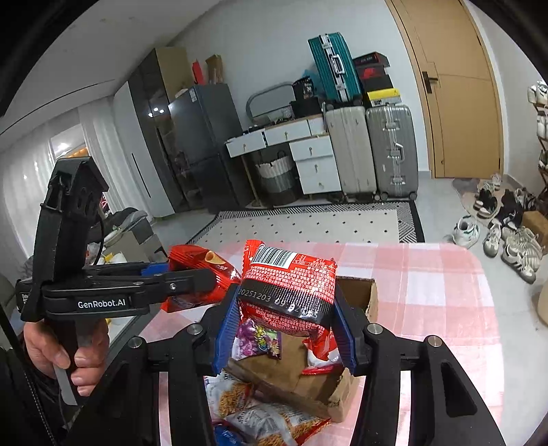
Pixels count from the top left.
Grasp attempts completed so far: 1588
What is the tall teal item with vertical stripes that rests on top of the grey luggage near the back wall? A suitcase
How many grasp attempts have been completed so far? A total of 1588 grasp attempts have been completed so far.
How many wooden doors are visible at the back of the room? There is one wooden door.
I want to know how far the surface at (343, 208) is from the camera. 1.94 m.
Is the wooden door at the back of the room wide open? No, the wooden door is closed.
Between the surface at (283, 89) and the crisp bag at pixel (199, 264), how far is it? 2.39 m.
